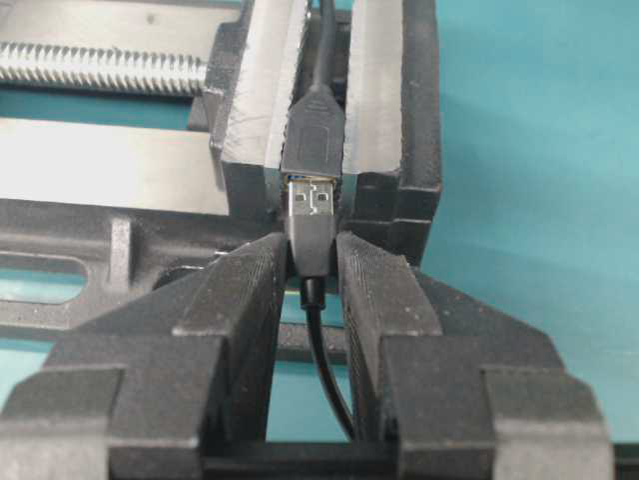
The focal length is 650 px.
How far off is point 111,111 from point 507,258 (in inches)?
6.39

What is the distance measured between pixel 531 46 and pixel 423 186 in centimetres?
16.6

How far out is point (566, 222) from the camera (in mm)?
241

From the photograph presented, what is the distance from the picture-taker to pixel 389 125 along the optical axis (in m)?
0.17

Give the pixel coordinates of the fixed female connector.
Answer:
(315, 135)

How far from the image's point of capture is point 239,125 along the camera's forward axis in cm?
16.2

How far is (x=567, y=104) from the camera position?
0.28 meters

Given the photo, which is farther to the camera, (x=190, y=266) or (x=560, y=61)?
(x=560, y=61)

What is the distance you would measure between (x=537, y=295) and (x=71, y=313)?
0.15 metres

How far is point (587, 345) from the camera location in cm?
21.3

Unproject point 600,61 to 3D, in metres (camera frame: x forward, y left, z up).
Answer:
(0.288, -0.127, 0.082)

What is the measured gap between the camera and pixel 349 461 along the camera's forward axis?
0.243 feet

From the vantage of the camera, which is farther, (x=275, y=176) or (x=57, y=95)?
(x=57, y=95)

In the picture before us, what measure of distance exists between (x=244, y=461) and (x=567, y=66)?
265 millimetres

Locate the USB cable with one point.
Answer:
[312, 233]

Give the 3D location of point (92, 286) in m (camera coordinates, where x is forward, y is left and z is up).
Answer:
(0.186, 0.064, -0.011)

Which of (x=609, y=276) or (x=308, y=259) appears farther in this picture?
(x=609, y=276)

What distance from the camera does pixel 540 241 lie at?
0.774ft

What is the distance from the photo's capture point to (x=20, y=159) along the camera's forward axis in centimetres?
18.6
